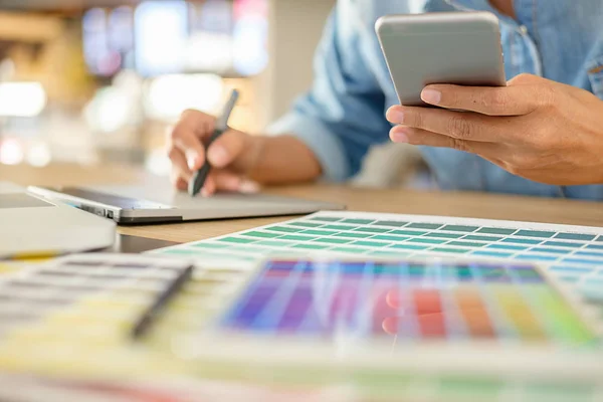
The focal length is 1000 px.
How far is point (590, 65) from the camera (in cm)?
84.6
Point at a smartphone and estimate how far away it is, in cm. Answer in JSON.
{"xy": [441, 51], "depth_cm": 59.9}
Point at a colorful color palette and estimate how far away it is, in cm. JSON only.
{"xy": [407, 302], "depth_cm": 45.5}
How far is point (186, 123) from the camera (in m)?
0.836
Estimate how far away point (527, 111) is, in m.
0.632
